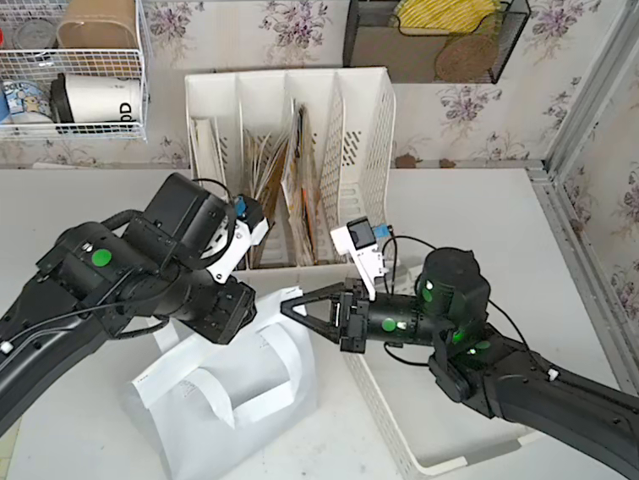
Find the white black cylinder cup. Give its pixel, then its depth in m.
(73, 99), 0.936 m
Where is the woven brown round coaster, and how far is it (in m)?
(462, 59), 0.990 m
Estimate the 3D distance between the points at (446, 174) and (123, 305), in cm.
92.0
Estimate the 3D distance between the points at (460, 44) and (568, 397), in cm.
60.6
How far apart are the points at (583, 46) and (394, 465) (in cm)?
76.7
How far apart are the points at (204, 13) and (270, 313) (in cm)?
55.5
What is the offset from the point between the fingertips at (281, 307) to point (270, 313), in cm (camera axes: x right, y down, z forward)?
-1.4, 0.6, -0.6
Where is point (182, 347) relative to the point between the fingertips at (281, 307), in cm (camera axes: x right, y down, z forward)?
-11.3, 3.7, -5.4
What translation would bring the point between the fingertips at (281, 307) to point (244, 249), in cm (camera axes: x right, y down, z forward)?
-4.5, -7.4, -10.0
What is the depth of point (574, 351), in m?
0.976
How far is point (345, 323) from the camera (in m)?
0.707
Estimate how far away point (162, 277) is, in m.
0.516
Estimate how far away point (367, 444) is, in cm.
88.3
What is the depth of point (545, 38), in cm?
107.1
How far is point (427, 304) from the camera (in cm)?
66.4
